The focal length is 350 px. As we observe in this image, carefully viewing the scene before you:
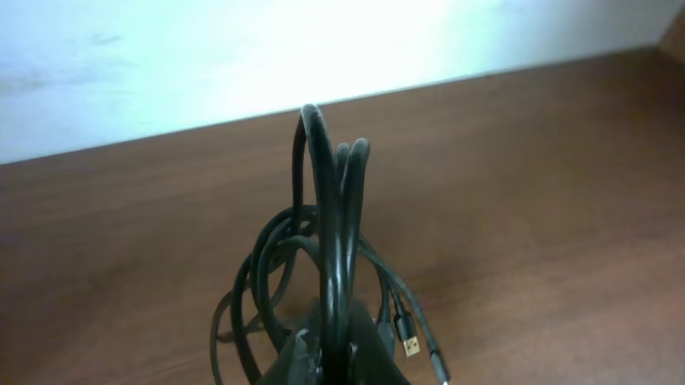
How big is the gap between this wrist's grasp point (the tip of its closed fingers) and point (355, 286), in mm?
347

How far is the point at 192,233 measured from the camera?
0.484 m

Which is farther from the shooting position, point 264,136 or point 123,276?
point 264,136

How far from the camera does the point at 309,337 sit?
2.76 inches

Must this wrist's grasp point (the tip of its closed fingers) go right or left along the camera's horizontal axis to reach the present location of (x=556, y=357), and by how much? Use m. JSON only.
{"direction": "right", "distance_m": 0.233}

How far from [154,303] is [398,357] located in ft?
0.972

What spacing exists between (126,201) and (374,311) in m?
0.402

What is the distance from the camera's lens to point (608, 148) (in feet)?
1.923

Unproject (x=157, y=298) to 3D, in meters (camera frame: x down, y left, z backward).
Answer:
(0.129, 0.227, -0.423)

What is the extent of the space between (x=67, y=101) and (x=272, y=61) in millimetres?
320

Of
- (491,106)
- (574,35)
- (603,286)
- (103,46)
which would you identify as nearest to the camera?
(603,286)

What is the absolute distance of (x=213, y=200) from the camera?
523 mm

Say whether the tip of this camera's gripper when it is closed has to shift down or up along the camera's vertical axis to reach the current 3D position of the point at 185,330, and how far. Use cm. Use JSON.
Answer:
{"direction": "down", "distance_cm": 12.5}

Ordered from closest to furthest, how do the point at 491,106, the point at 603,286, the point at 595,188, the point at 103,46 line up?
the point at 603,286
the point at 103,46
the point at 595,188
the point at 491,106

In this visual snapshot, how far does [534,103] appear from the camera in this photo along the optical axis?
67.1cm

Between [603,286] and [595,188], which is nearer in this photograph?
[603,286]

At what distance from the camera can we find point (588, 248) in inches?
18.21

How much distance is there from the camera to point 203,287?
43.3cm

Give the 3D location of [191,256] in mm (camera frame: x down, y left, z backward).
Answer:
(84, 203, -462)

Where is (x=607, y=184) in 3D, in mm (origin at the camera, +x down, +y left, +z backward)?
(-14, -411, -535)

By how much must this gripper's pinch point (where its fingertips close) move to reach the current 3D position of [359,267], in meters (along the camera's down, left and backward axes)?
(0.062, -0.021, -0.353)

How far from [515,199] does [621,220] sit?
0.475 ft

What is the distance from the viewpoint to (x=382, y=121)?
0.639 metres

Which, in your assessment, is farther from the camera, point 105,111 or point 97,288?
point 105,111

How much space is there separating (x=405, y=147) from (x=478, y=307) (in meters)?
0.287

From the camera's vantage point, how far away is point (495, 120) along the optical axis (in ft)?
2.094

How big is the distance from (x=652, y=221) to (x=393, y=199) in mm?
367
